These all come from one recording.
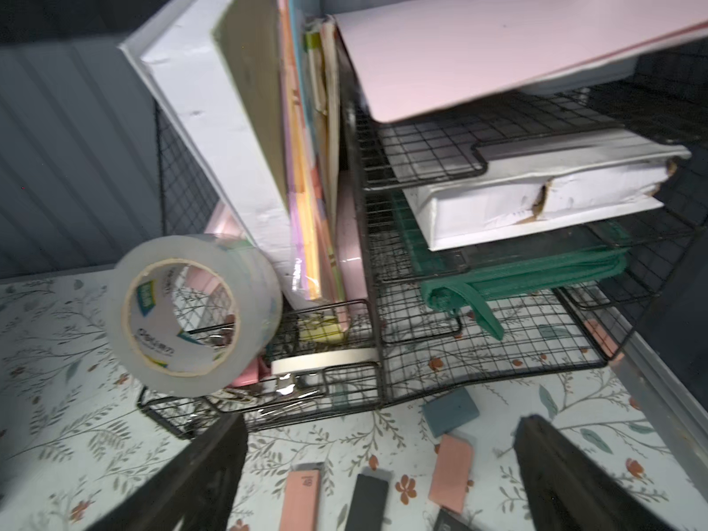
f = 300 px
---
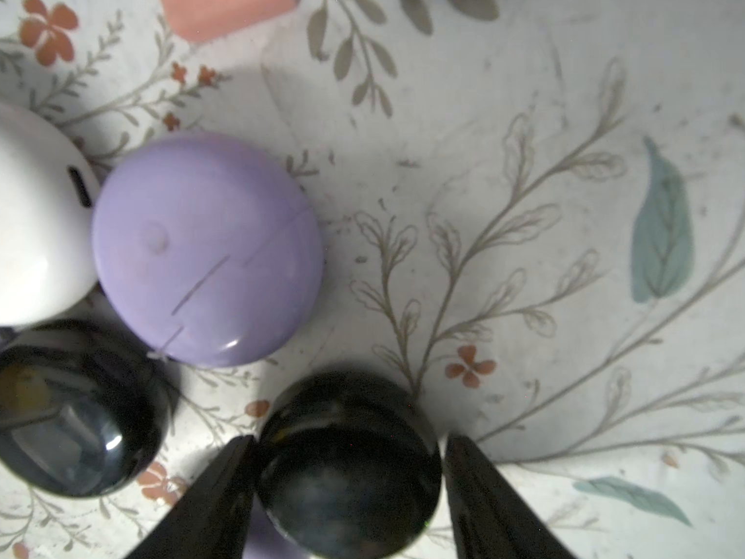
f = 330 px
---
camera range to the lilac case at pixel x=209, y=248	0.064 metres
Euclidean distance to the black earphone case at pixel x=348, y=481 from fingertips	0.019 metres
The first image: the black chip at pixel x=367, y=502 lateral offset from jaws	0.013 metres left
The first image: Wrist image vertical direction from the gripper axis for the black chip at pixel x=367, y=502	Down
